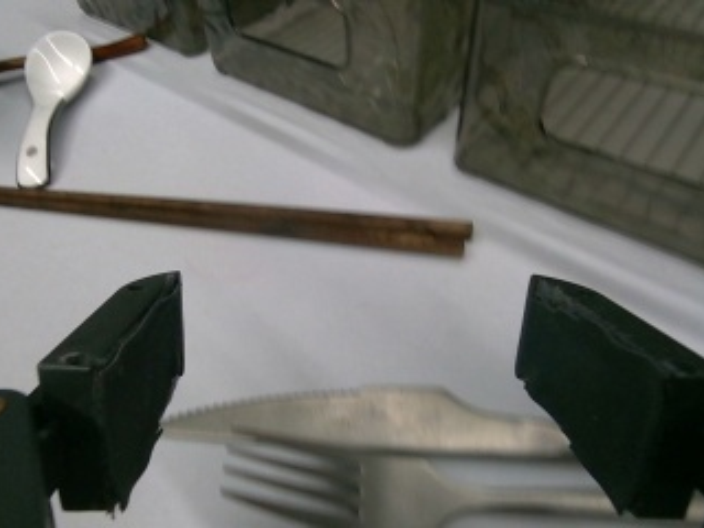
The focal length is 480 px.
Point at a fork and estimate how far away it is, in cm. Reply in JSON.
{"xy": [377, 489], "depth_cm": 13.5}
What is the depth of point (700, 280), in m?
0.17
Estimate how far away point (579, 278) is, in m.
0.17
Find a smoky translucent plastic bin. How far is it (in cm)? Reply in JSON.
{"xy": [617, 115], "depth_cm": 22.8}
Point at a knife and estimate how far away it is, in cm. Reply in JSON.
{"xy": [392, 421], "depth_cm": 14.7}
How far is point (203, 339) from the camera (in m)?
0.17
